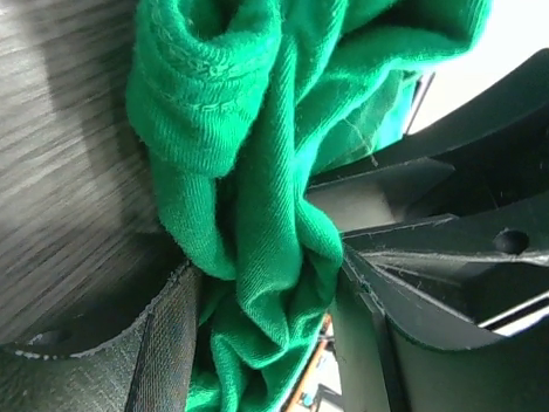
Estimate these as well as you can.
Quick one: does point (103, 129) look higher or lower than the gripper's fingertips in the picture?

Higher.

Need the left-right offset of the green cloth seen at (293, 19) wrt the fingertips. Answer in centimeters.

Right by 0.6 cm.

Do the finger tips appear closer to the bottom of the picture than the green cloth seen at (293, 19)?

Yes.

